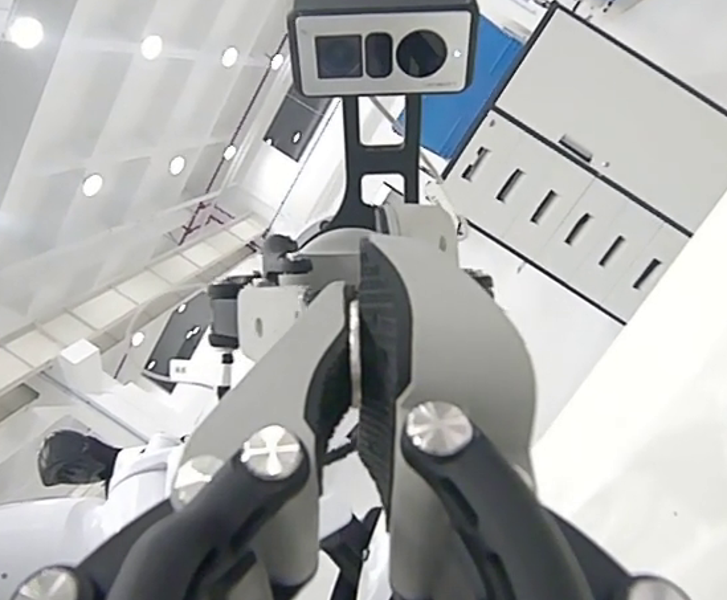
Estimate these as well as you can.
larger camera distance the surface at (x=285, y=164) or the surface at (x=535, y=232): The surface at (x=285, y=164).
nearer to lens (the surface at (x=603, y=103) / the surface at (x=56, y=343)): The surface at (x=603, y=103).
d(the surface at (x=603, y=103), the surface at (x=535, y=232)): 0.48 m.
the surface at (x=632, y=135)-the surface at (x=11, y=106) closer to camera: The surface at (x=632, y=135).
